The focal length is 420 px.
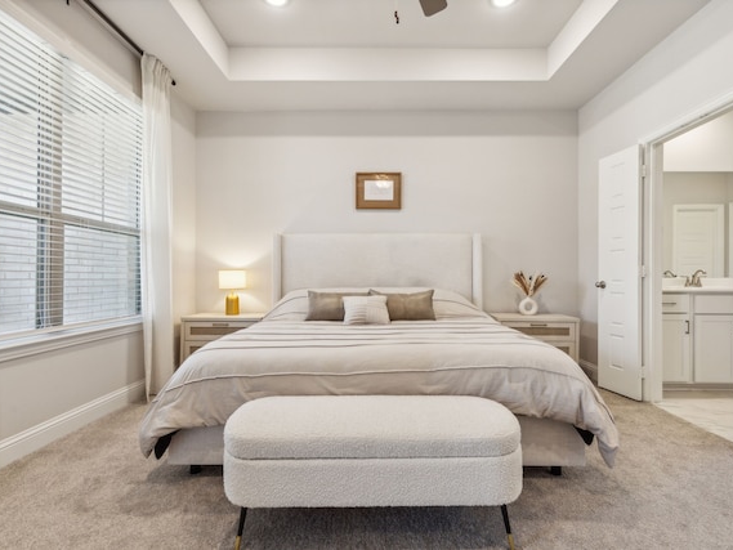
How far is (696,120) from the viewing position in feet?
8.88

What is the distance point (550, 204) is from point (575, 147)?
628 millimetres

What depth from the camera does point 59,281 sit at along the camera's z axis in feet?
8.70

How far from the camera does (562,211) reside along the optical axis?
166 inches

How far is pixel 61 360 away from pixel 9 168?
115 centimetres

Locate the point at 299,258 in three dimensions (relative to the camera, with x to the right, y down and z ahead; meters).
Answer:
(-0.65, -0.16, 4.07)

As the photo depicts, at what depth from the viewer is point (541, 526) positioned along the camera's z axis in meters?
1.63

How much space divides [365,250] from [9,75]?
272 cm

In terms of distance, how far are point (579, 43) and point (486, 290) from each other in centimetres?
224

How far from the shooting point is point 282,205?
14.0ft

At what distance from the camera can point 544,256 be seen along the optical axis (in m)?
4.21

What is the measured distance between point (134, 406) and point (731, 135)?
5.82 m

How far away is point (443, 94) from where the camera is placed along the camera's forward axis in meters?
3.83

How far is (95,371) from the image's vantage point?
9.57 feet

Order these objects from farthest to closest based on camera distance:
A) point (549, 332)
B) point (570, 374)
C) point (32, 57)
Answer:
point (549, 332) > point (32, 57) > point (570, 374)

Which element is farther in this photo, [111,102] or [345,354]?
[111,102]

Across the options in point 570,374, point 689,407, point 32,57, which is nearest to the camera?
point 570,374

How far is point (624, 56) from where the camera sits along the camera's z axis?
318 cm

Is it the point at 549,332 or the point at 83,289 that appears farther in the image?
the point at 549,332

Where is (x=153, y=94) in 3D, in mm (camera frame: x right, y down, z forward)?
(-1689, -1436, 3368)

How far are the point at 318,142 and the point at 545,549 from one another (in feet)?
12.4

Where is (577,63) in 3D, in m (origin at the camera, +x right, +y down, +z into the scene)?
(1.70, -1.70, 3.30)

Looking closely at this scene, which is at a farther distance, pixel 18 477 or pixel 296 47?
pixel 296 47
